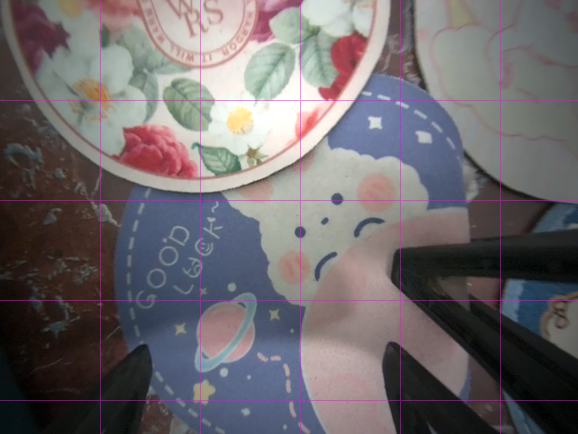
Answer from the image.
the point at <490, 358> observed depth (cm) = 8.4
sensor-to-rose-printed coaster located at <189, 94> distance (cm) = 11.2
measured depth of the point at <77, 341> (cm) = 10.8
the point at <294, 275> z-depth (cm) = 12.0
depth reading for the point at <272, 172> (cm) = 11.7
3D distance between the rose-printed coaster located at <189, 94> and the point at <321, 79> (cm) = 6.4
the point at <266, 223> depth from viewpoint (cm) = 11.9
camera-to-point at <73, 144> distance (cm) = 10.4
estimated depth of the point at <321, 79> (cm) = 12.1
